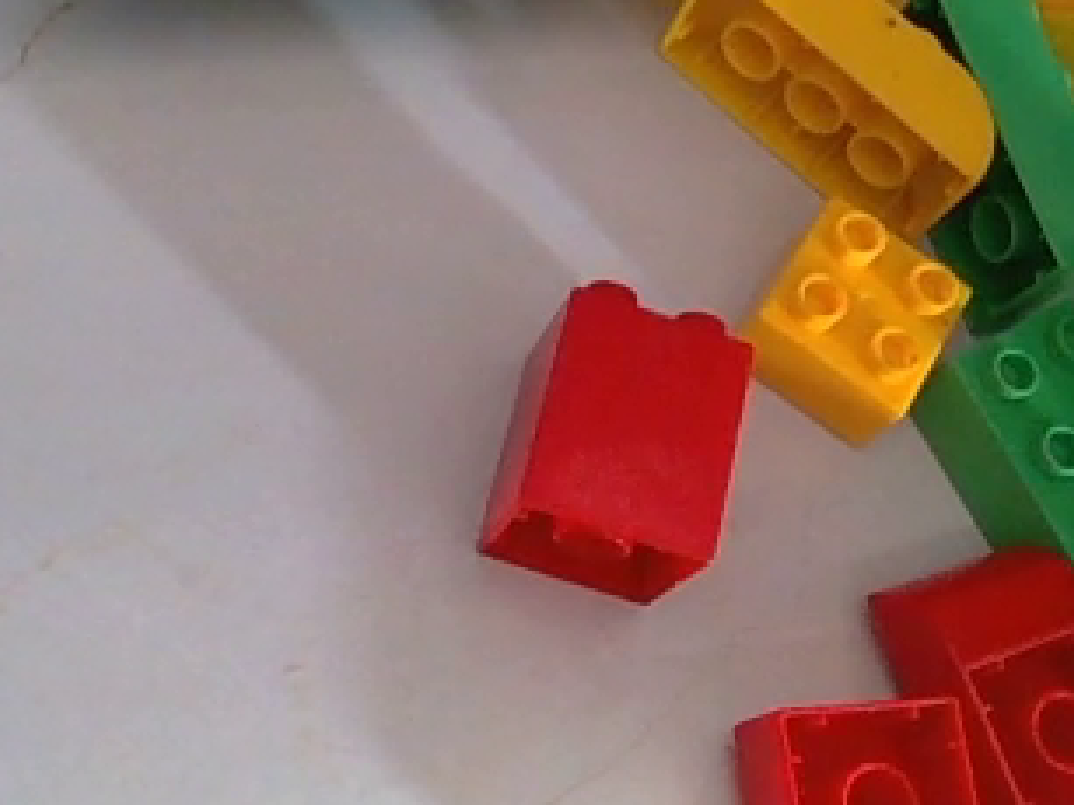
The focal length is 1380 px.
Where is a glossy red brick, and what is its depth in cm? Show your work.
Pixel: (610, 495)
Endpoints: (587, 584), (658, 316)
Size in the image = sqrt((658 - 587)**2 + (584 - 316)**2) = 277 px
Actual size ~ 4.6 cm
Depth = focal length * actual size / size in the image = 1380 * 4.6 / 277 = 22.9 cm
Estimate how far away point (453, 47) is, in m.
0.270
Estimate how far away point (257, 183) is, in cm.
25.0
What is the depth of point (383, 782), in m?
0.218
